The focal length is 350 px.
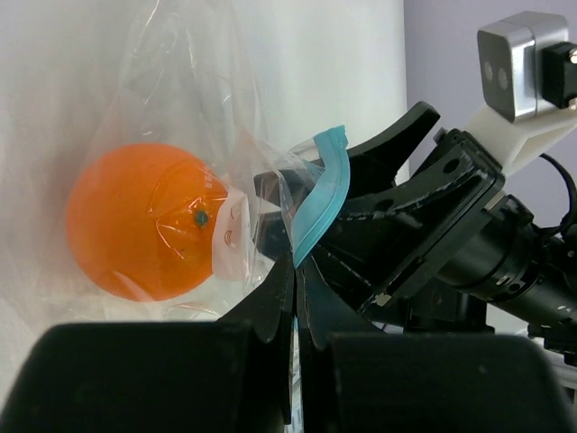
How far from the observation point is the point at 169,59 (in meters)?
0.220

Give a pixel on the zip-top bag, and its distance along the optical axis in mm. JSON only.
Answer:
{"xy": [203, 100], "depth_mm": 244}

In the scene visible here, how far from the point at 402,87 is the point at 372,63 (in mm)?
132

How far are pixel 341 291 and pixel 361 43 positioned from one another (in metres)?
0.376

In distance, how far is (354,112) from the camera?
1.457 feet

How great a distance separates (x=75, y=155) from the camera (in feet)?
0.583

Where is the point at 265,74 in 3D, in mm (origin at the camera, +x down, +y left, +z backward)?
(-121, 23, -297)

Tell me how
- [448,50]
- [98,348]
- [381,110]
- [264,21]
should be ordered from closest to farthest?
[98,348] → [264,21] → [381,110] → [448,50]

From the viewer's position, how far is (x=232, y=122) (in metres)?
0.269

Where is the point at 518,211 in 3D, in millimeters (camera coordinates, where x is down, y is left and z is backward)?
(-3, -125, -194)

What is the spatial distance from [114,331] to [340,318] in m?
0.055

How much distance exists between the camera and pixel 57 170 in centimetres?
17.2

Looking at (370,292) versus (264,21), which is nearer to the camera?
(370,292)

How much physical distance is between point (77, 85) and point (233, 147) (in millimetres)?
114

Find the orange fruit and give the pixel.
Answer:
(145, 221)

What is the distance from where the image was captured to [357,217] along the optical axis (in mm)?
167

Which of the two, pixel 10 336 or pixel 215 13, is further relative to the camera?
pixel 215 13

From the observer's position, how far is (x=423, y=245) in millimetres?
165

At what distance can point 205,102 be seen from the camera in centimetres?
24.6
